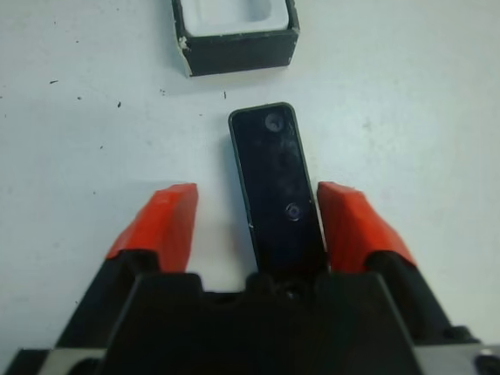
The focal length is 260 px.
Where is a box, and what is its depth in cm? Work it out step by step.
Location: (239, 54)
Opposite edges: (176, 32), (297, 19)
Apparent size = √((297 − 176)² + (32 − 19)²) = 122 px
Real size ≈ 4.7 cm
Depth = focal length × real size / apparent size = 260 × 4.7 / 122 = 10.0 cm
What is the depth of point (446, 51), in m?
0.130
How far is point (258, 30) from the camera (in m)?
0.100
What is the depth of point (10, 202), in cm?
10.5
